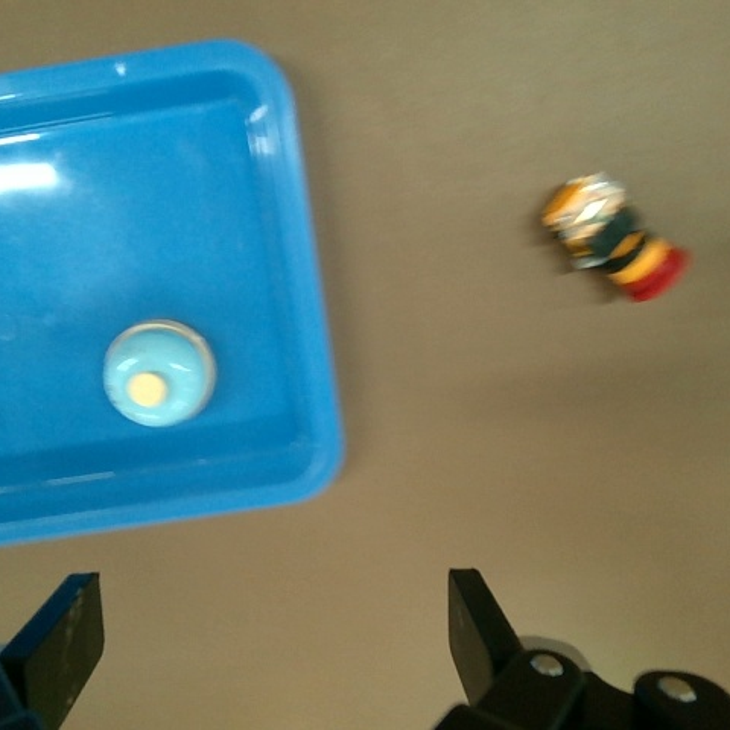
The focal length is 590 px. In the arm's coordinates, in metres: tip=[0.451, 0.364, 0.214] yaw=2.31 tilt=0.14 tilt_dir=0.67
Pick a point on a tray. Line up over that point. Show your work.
Tray: pixel (17, 216)
Where the gripper would land: (295, 378)
Gap right in the picture: about -0.162 m
Gap up in the picture: about 0.099 m
Picture right, in the arm's axes = (cos(yaw), sin(yaw)) = (cos(2.31), sin(2.31)) = (-0.674, 0.739)
Picture up, in the arm's axes = (-sin(yaw), cos(yaw)) = (-0.739, -0.674)
Move = gap right * picture right + gap up * picture up = -0.162 * (-0.674, 0.739) + 0.099 * (-0.739, -0.674) = (0.036, -0.186) m
New position = tip + move = (0.451, 0.364) + (0.036, -0.186) = (0.487, 0.178) m
Length of the move = sqrt(0.036^2 + (-0.186)^2) = 0.189 m
Lined up before moving (within 0.02 m)? 0.189 >= 0.02, so no
